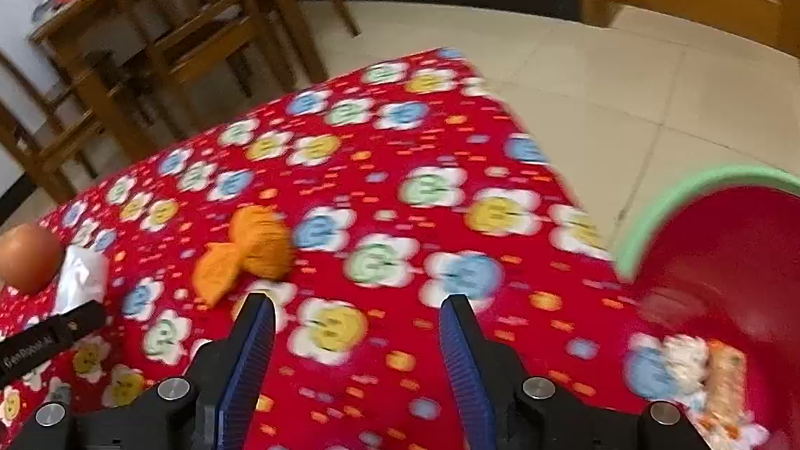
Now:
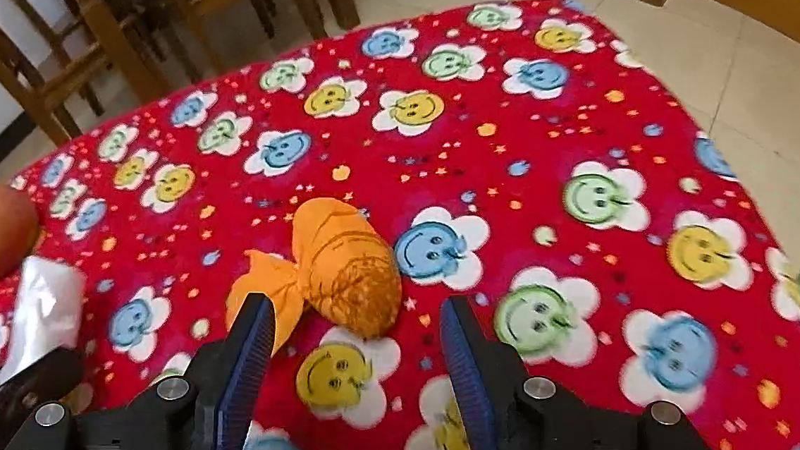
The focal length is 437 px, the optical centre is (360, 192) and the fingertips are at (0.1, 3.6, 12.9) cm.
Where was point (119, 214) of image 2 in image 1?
[126, 237]
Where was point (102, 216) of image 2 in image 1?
[113, 240]
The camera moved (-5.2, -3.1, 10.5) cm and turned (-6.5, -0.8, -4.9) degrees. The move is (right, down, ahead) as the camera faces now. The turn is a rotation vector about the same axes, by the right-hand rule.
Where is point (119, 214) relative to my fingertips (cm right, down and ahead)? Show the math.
Same point in image 1: (126, 237)
Lens distortion: large, but it mostly cancels out here
Without the rotation = (126, 237) rotated by (6.5, 0.8, 4.9) degrees = (134, 168)
Shift in y = 168 - 214 = -46 px
Pixels from centre = 168 - 192 = -24 px
Depth = (focal length * move down - pixels from centre * move ahead) / shift = (437 * (-3.1) - (-24) * 10.5) / (-46) = (-1354.7 - (-252)) / (-46) = -1102.7 / (-46) = 24.0 cm
Right of the camera ~ -14.9 cm
Down from the camera ~ 1.4 cm
Offset = (right, down, depth) - fingertips = (-14.9, 1.4, 24.0) - (0.1, 3.6, 12.9) = (-15.0, -2.2, 11.1) cm
If I closed now, would that point be between the fingertips? no
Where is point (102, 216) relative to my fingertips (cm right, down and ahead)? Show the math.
Same point in image 1: (113, 240)
Lens distortion: large, but it mostly cancels out here
Without the rotation = (113, 240) rotated by (6.5, 0.8, 4.9) degrees = (121, 169)
Shift in y = 169 - 216 = -47 px
Pixels from centre = 169 - 192 = -23 px
Depth = (focal length * move down - pixels from centre * move ahead) / shift = (437 * (-3.1) - (-23) * 10.5) / (-47) = (-1354.7 - (-241.5)) / (-47) = -1113.2 / (-47) = 23.7 cm
Right of the camera ~ -16.1 cm
Down from the camera ~ 1.5 cm
Offset = (right, down, depth) - fingertips = (-16.1, 1.5, 23.7) - (0.1, 3.6, 12.9) = (-16.2, -2.1, 10.8) cm
If I closed now, would that point be between the fingertips? no
